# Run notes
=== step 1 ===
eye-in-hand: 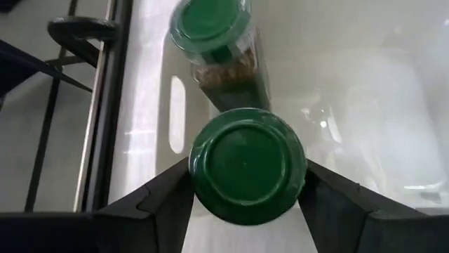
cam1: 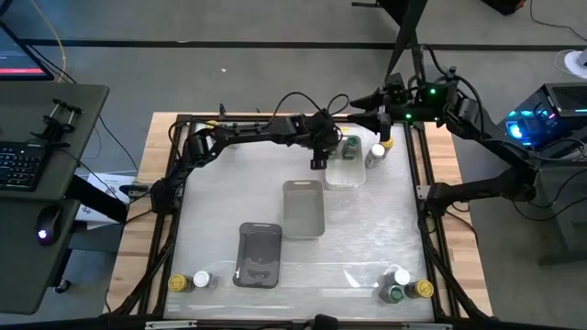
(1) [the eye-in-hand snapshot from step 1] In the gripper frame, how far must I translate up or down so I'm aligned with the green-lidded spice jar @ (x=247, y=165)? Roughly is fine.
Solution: 16 millimeters up
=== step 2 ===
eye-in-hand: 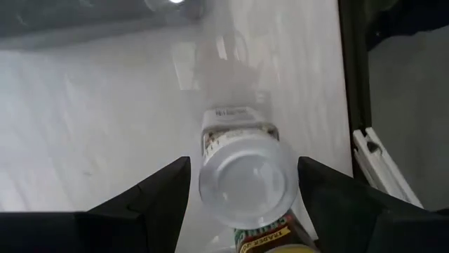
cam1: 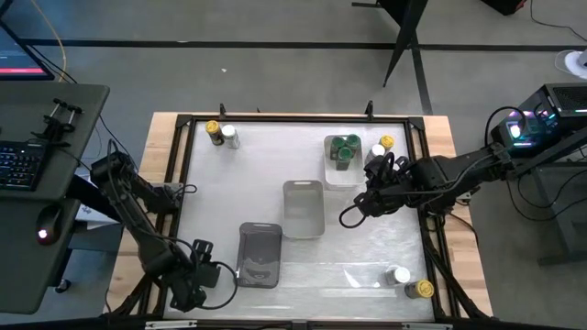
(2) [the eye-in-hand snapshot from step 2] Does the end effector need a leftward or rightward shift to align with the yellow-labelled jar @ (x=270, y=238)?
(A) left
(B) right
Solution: B
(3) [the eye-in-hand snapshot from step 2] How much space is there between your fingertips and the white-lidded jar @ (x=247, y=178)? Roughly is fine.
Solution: 8 millimeters
